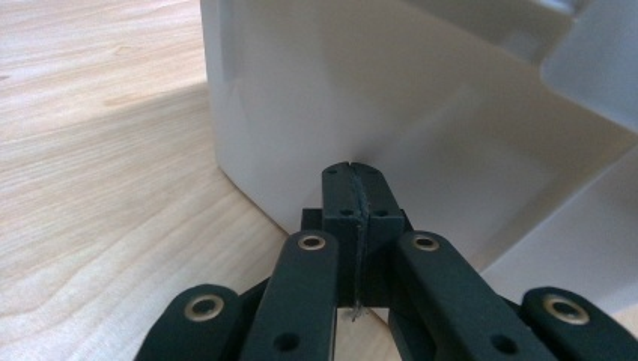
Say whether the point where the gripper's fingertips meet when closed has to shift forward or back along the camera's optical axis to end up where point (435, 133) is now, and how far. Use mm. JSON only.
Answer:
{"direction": "back", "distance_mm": 34}

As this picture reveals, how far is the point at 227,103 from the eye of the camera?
145 mm

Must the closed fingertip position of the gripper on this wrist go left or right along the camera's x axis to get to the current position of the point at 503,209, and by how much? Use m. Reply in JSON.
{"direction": "right", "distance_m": 0.034}

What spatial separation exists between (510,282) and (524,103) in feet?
0.154

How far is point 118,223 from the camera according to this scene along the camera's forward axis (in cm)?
15.0

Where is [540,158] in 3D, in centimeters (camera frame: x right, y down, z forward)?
(4.6, -0.5, 6.7)

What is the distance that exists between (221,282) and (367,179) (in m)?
0.086

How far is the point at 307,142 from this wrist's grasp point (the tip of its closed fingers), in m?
0.025

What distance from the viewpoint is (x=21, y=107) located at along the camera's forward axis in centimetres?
18.8

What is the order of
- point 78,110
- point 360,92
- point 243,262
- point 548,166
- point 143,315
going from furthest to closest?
1. point 78,110
2. point 243,262
3. point 143,315
4. point 360,92
5. point 548,166

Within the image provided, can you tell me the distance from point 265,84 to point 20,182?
13.1cm

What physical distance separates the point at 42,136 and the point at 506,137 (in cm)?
21.9

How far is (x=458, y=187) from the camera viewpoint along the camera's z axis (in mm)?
82

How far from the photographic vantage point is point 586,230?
0.067 metres

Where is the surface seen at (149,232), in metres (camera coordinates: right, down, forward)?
(-0.078, 0.024, 0.150)

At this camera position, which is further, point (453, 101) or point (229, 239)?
point (229, 239)

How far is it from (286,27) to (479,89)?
70 mm

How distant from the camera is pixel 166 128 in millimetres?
197

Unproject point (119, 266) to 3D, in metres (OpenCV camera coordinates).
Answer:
(-0.084, 0.036, 0.137)

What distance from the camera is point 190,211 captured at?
6.37 inches

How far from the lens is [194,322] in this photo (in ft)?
0.180

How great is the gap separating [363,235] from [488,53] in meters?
0.047

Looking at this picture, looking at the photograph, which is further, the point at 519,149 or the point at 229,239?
the point at 229,239

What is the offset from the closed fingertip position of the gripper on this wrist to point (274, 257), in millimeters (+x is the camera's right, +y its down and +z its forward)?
(-30, 29, 39)

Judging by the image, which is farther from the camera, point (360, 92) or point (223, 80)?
point (223, 80)

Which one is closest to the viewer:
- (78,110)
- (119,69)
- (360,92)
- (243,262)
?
(360,92)

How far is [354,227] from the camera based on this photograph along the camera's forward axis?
77 millimetres
